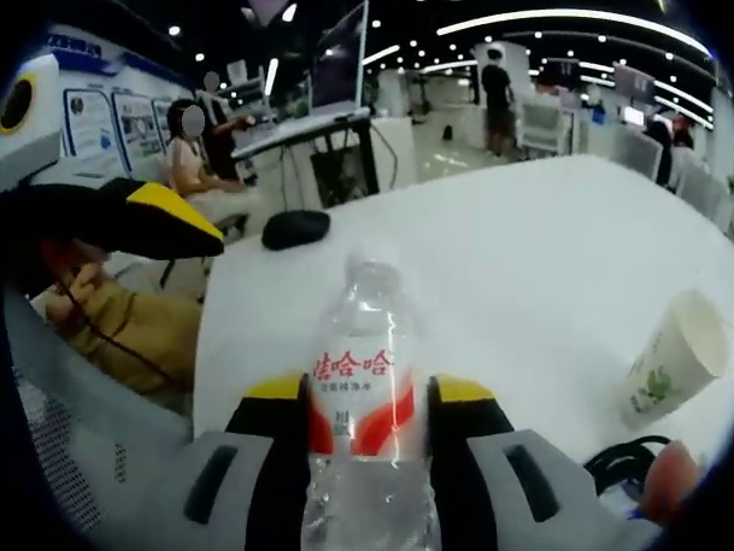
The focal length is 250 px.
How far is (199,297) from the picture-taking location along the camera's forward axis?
154.3 cm

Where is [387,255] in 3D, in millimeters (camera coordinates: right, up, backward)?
(22, 22, -274)

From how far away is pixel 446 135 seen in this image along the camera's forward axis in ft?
13.908

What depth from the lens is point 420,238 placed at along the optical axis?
0.959 feet

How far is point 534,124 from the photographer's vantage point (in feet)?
5.732

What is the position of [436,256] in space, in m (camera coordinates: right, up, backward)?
(0.072, 0.020, -0.259)

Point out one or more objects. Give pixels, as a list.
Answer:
- water bottle (363,415)

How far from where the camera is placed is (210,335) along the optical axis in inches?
8.38

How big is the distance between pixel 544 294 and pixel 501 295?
4.3 cm

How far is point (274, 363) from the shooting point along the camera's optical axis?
18.2 cm

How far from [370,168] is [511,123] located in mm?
2996

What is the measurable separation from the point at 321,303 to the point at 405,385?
0.509ft

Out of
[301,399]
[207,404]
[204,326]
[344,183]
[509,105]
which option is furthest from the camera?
[509,105]

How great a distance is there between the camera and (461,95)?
149.88 inches

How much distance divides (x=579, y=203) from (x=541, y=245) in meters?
0.197

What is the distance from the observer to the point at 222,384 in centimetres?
16.8

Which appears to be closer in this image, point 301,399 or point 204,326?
point 301,399

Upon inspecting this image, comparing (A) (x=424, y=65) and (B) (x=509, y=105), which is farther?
(A) (x=424, y=65)
